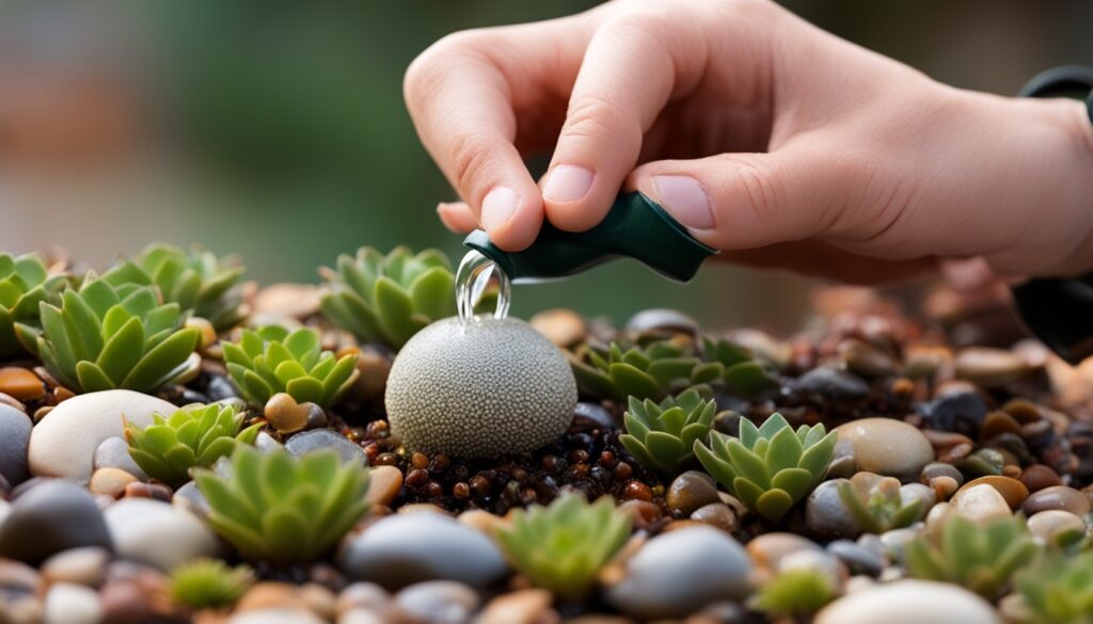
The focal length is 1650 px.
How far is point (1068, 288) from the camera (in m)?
0.481
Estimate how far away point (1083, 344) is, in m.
0.470
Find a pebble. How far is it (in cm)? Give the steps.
Pixel: (422, 553)
Edges: (342, 548), (503, 558)
Size in the image = √((503 − 342)² + (558 − 548)²) = 161 px
Real size ≈ 3.0 cm
Distance from the camera = focal length × real size ÷ size in the image = 1650 × 3.0 ÷ 161 = 30.7 cm
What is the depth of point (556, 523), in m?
0.300
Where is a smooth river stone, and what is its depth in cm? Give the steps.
Pixel: (86, 430)
Edges: (30, 461), (155, 397)
Size in the image = √((155 − 30)² + (461 − 397)²) = 140 px
Real size ≈ 3.0 cm
Distance from the camera = focal length × real size ÷ size in the image = 1650 × 3.0 ÷ 140 = 35.4 cm
